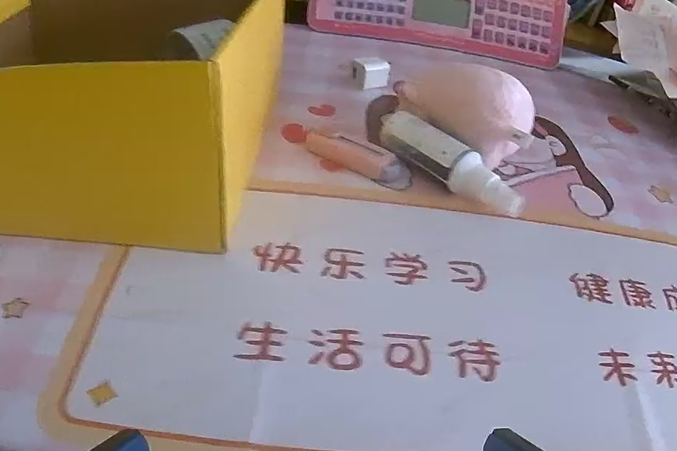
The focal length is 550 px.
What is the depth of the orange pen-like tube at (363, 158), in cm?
41.0
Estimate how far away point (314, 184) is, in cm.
37.5
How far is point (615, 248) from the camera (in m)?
0.353
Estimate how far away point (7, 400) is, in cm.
23.8
